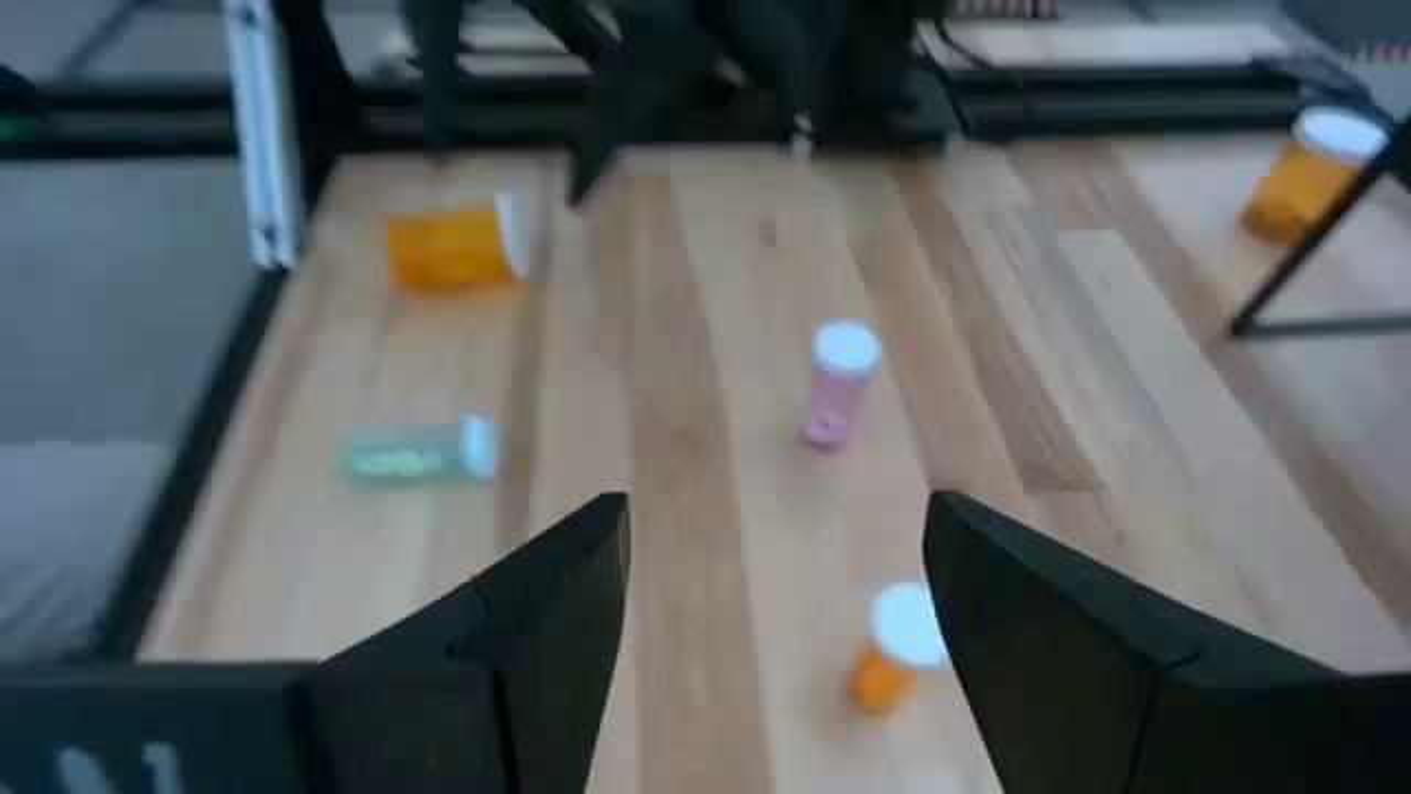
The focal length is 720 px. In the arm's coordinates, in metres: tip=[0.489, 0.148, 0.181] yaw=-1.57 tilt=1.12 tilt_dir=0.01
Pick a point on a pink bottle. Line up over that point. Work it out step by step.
Pink bottle: pixel (838, 387)
Spot straight below the gripper: below the image
Offset right in the image ≈ 0.040 m
Offset up in the image ≈ 0.147 m
Image right, in the arm's axes = (cos(yaw), sin(yaw)) = (cos(-1.57), sin(-1.57)) = (0.001, -1.000)
Image up, in the arm's axes = (-sin(yaw), cos(yaw)) = (1.000, 0.001)
Move = offset right × image right + offset up × image up = 0.040 × (0.001, -1.000) + 0.147 × (1.000, 0.001) = (0.147, -0.040) m
Goal = tip + move = (0.489, 0.148) + (0.147, -0.040) = (0.636, 0.108) m
Length of the move = √(0.147² + (-0.040)²) = 0.152 m
Lined up to begin with (within 0.02 m)? 0.152 ≥ 0.02, so no
